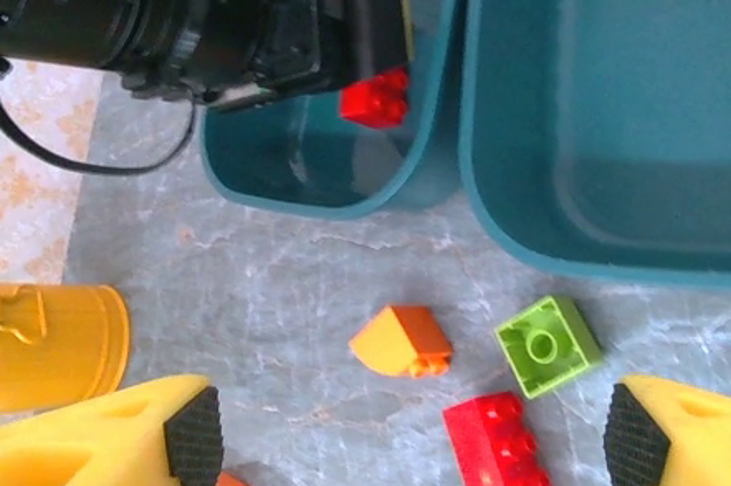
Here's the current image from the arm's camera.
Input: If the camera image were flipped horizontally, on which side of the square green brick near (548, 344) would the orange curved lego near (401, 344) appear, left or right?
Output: right
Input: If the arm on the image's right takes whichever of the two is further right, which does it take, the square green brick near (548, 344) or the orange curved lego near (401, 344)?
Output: the square green brick
